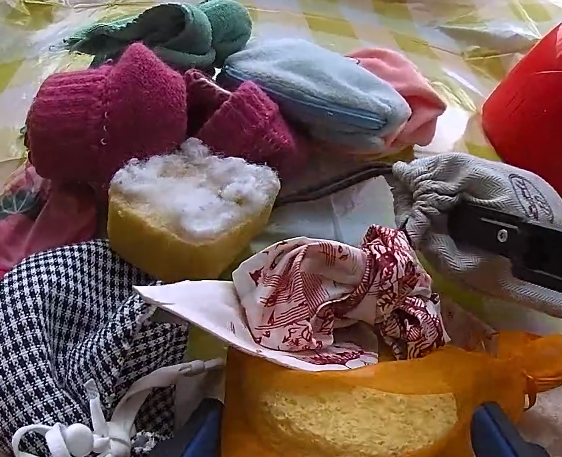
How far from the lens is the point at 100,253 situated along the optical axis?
0.135 meters

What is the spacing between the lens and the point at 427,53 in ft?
1.361

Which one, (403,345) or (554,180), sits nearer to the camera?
(403,345)

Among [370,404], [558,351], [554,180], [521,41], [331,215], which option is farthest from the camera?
[521,41]

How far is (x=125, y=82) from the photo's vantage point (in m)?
0.152

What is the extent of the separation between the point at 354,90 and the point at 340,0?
35.8cm

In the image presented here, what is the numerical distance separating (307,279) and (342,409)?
4.2 cm

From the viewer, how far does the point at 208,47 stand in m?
0.216

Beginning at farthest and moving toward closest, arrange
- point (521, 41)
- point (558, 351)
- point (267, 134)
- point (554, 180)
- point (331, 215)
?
1. point (521, 41)
2. point (554, 180)
3. point (331, 215)
4. point (267, 134)
5. point (558, 351)

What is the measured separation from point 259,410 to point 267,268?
1.76 inches

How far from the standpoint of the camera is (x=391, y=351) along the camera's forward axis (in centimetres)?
12.3

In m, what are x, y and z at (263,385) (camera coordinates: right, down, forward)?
(-0.006, 0.046, 0.104)

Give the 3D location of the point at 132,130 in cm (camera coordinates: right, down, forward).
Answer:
(-6.7, -4.5, 15.6)

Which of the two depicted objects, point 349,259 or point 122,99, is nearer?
point 349,259

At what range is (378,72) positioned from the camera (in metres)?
0.254

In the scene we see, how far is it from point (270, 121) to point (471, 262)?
0.115 metres

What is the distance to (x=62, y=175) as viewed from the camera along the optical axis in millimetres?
154

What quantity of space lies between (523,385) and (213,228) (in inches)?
5.24

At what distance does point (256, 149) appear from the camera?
0.585 ft

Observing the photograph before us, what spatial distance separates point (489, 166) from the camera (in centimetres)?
16.0

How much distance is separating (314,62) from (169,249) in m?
0.135

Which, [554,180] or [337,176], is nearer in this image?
[337,176]

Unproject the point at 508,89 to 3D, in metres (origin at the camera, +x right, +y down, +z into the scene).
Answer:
(0.205, -0.144, 0.294)
